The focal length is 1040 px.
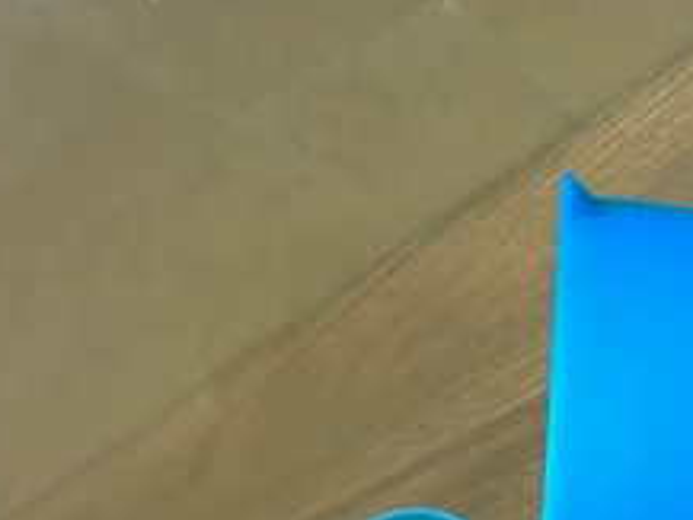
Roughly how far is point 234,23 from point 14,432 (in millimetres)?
468

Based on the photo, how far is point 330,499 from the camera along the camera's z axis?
64.4cm

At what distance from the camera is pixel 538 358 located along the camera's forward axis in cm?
54.7

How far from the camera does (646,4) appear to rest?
538 mm

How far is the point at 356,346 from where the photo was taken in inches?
27.18

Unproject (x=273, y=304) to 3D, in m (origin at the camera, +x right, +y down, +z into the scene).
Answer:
(-0.047, 0.033, 0.754)

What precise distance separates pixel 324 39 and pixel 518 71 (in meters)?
0.105

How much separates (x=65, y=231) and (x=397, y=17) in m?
0.268

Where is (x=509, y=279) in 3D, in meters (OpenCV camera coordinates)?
(0.095, 0.011, 0.596)

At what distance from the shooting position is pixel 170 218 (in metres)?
0.689

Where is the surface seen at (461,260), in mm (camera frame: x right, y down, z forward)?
(72, 0, 639)

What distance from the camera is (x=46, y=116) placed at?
2.055 ft

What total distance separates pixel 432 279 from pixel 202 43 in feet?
0.628

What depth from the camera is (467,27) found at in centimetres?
55.9

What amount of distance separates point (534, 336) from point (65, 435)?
48.5cm

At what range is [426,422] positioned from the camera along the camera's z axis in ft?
1.969

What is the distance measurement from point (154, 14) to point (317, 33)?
0.080 meters

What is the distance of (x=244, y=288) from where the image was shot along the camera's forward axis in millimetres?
742
